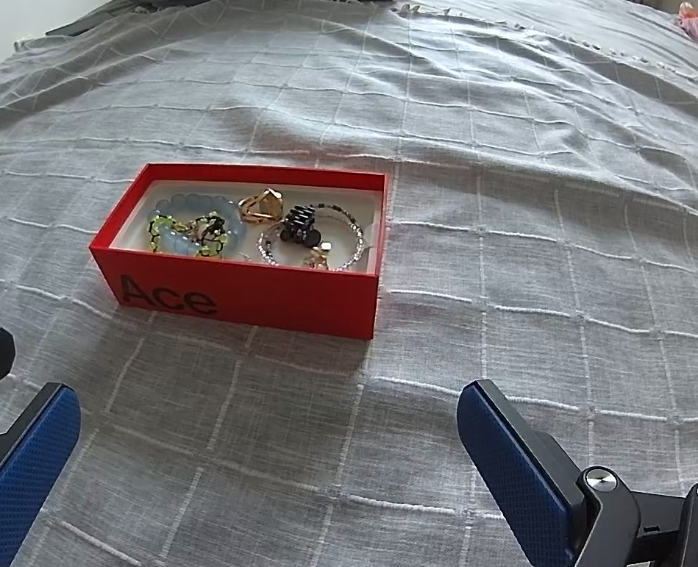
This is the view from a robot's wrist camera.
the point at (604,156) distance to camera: 43 cm.
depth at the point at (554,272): 31 cm.
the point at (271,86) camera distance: 50 cm.
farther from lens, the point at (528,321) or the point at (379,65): The point at (379,65).
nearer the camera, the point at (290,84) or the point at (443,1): The point at (290,84).
